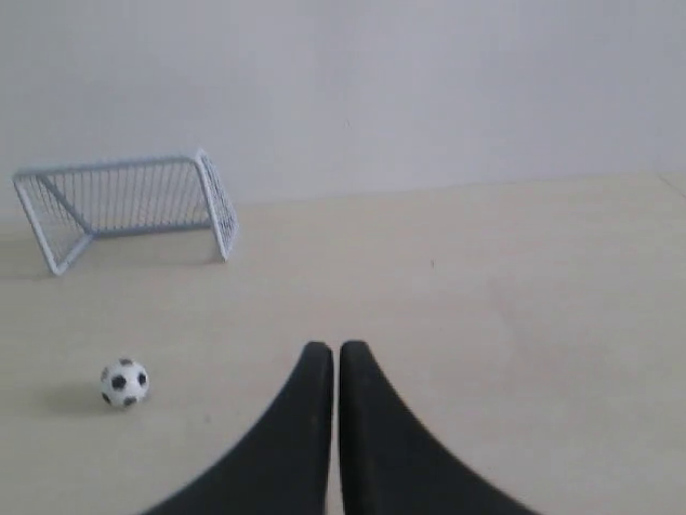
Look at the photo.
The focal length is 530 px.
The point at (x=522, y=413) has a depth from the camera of 394 mm.
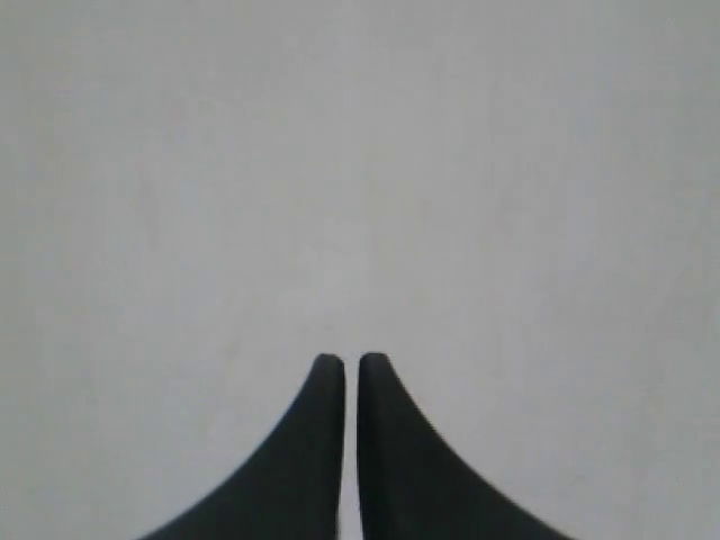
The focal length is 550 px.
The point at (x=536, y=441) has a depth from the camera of 195 mm.
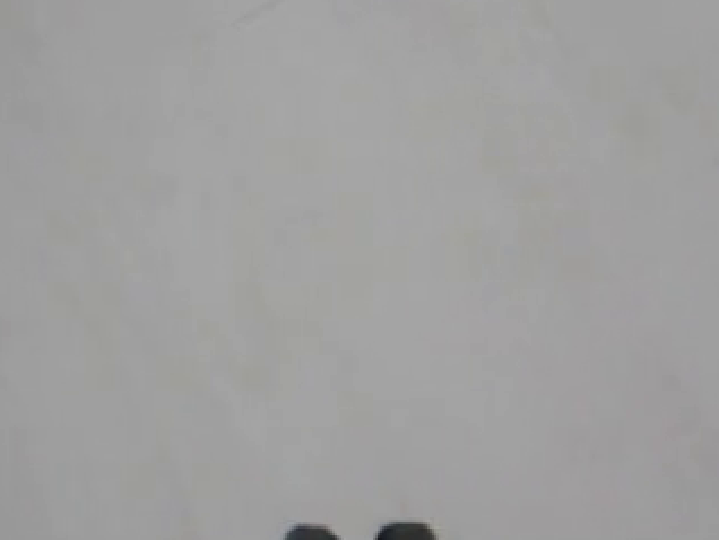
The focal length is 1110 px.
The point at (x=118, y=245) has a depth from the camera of 338 mm.
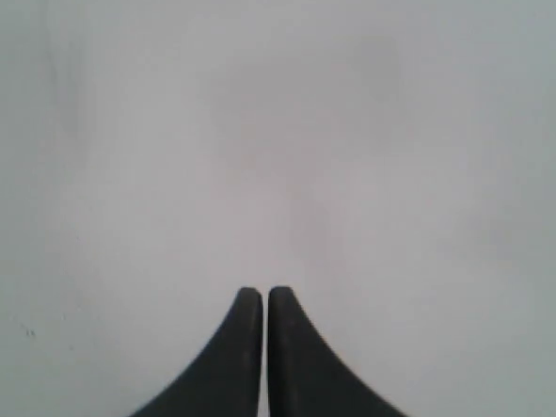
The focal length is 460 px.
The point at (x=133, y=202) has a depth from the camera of 720 mm.
